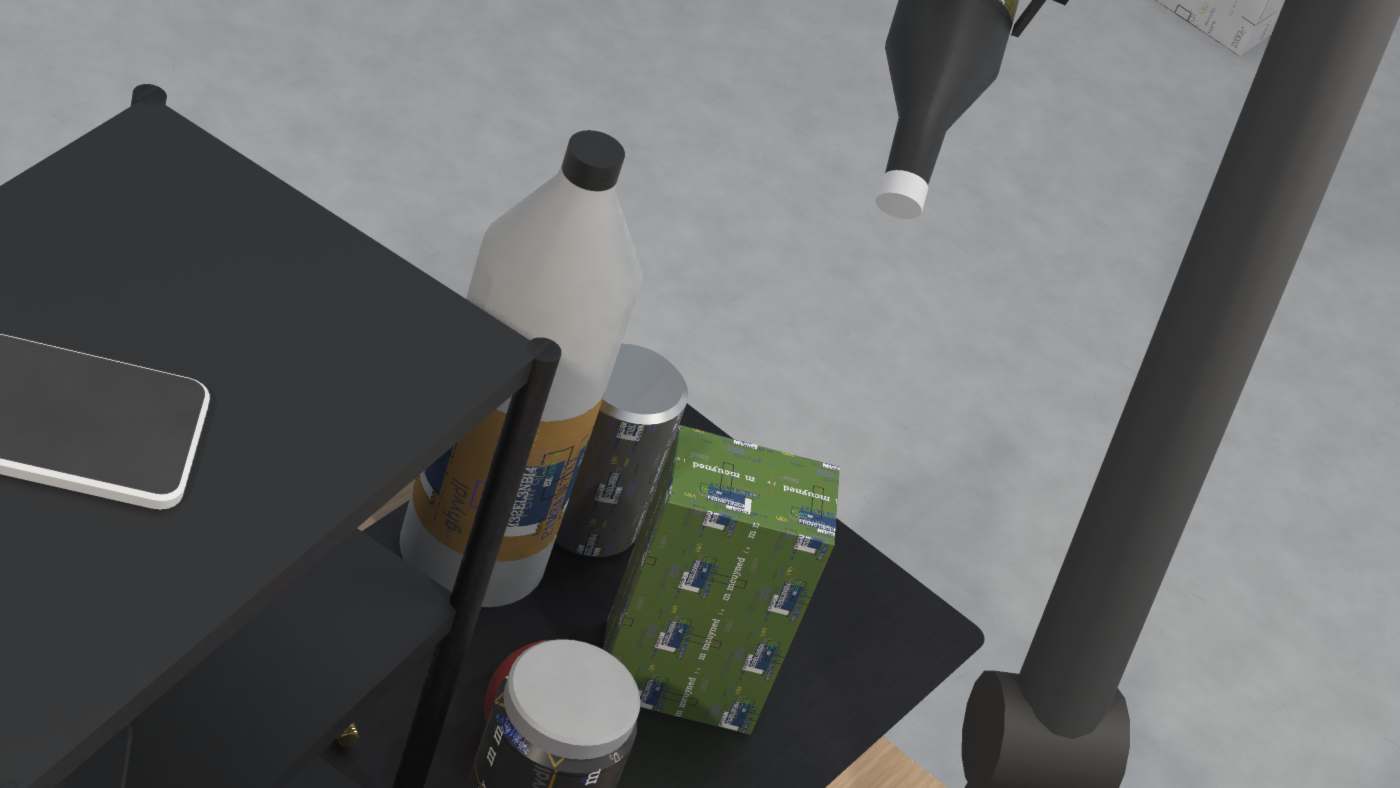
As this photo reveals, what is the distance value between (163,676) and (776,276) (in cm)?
235.7

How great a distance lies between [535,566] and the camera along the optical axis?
155.4 cm

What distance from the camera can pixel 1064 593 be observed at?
53.18 inches

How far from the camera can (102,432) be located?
1072mm

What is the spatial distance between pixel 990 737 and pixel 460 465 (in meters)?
0.330

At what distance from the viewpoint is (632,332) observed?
3185 millimetres

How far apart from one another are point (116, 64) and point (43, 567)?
2.356 m

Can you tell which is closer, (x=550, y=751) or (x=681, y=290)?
(x=550, y=751)

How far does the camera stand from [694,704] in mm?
1527

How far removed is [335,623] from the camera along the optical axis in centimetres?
127.1

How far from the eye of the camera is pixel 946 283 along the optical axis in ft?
11.197

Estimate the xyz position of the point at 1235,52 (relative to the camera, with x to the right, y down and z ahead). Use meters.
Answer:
(0.797, -0.508, 3.988)

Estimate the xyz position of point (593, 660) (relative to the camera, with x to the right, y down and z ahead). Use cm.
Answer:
(-5.4, 13.4, 135.1)

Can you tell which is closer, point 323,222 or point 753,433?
point 323,222

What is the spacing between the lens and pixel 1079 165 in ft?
12.069

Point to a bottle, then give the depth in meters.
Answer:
(936,84), 1.703 meters

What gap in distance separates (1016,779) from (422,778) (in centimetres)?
30.7

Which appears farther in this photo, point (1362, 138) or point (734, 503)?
point (1362, 138)
